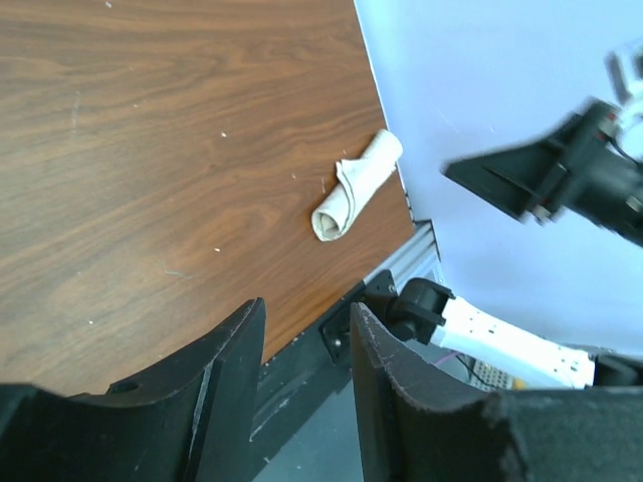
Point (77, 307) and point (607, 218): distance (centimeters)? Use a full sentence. Taking depth into account, point (77, 307) and point (607, 218) are 46.8 cm apart.
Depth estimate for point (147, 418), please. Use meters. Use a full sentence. Point (147, 418) appears at a camera distance of 0.050 m.
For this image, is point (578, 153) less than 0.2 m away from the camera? No
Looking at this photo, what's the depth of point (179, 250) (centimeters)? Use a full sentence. Point (179, 250) appears at a camera distance of 42.9 cm.
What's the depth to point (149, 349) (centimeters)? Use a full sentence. The estimated depth of point (149, 349) from the camera is 39.8 cm.
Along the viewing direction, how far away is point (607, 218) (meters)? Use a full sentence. In camera coordinates, point (607, 218) has a depth of 0.323 m.
